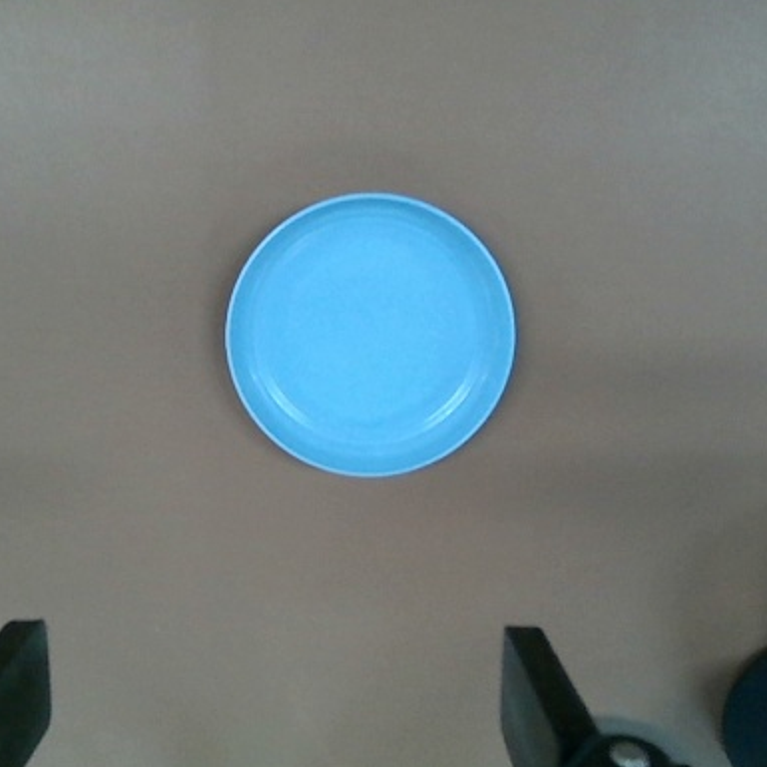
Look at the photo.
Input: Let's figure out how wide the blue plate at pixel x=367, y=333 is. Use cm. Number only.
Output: 20.0
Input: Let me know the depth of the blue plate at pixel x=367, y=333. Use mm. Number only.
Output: 546
